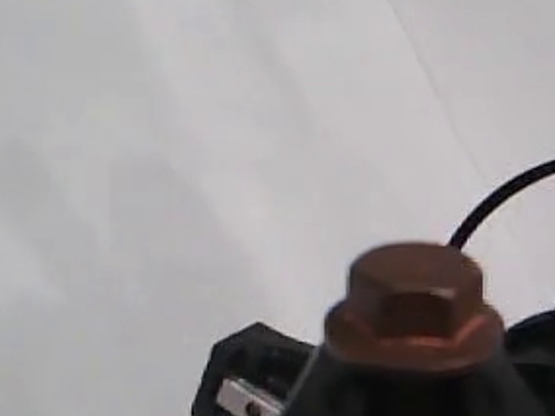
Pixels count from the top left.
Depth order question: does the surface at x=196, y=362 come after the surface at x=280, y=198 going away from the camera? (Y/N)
N.
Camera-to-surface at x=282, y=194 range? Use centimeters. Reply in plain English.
Around 54.2 centimetres.
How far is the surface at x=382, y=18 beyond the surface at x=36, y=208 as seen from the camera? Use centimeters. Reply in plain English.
The surface at x=382, y=18 sits 43.8 centimetres further back.
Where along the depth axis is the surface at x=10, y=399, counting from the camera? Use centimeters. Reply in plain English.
The depth is 33.1 centimetres.
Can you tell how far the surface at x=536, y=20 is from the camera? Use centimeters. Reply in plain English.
It's about 77.0 centimetres away.
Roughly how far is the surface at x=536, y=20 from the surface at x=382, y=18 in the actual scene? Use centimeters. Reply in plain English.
Looks like 13.3 centimetres.
